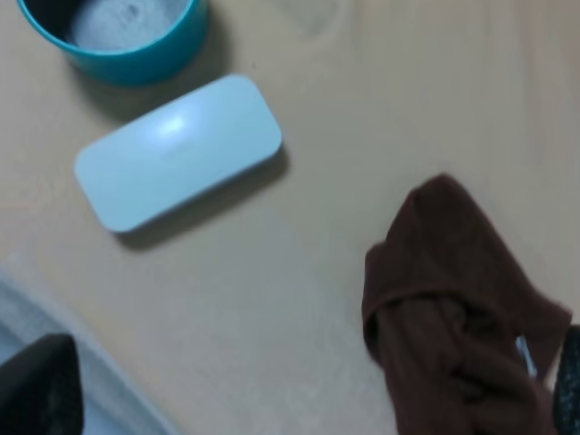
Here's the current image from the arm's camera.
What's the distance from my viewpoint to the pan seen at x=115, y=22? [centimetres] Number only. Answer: 43.5
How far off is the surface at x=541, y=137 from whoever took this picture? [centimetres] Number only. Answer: 44.1
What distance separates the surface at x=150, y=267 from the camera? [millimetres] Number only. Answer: 420
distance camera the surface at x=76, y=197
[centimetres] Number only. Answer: 42.3
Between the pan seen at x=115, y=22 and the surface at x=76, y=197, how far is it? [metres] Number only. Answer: 0.124
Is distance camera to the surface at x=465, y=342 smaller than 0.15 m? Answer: no
